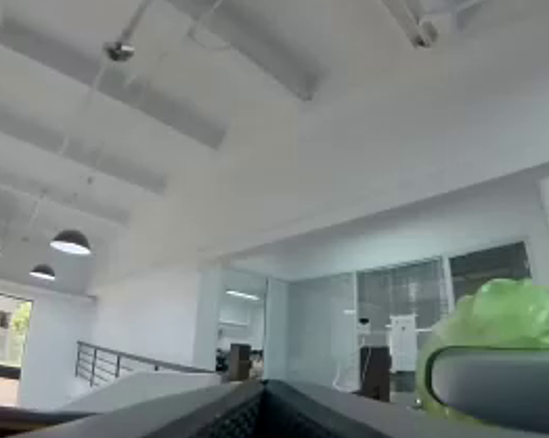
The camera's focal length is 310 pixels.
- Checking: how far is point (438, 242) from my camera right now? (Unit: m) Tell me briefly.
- Point (438, 242) has a depth from the camera of 3.461 meters.
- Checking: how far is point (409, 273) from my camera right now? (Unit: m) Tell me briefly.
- Point (409, 273) has a depth from the camera of 3.831 meters.
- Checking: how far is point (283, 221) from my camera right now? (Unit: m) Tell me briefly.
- Point (283, 221) has a depth from the camera of 2.786 meters.
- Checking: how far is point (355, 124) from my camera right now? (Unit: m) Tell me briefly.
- Point (355, 124) has a depth from the camera of 2.510 meters.
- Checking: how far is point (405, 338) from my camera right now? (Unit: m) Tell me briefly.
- Point (405, 338) has a depth from the camera of 3.570 meters.
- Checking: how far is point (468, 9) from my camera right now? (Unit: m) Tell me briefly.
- Point (468, 9) has a depth from the camera of 1.940 meters.
